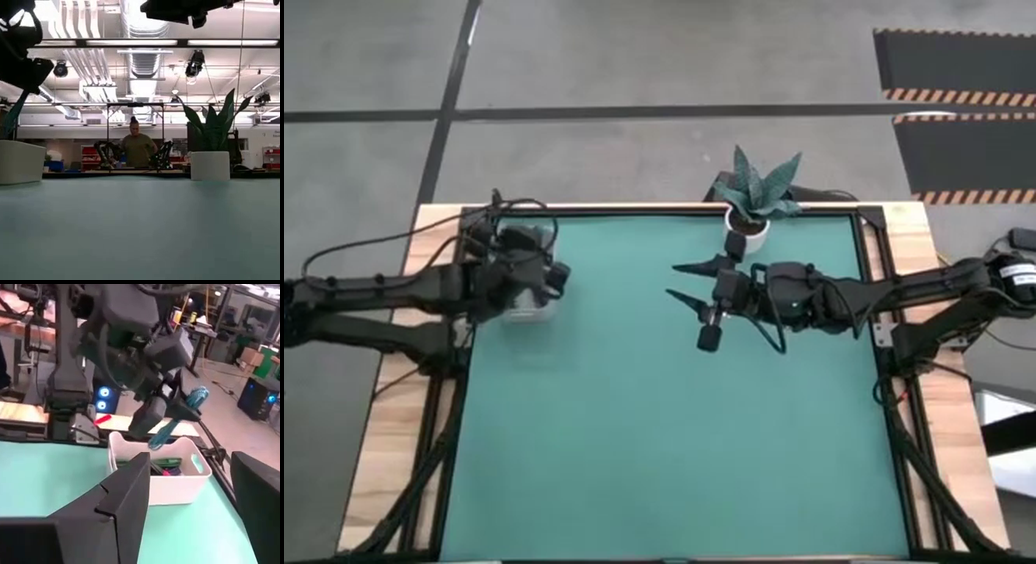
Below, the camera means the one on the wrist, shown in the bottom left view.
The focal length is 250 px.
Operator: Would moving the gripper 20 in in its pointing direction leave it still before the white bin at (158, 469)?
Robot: No
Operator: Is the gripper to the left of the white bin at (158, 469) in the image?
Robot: No
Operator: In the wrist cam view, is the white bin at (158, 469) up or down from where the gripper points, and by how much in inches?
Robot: down: 9.0
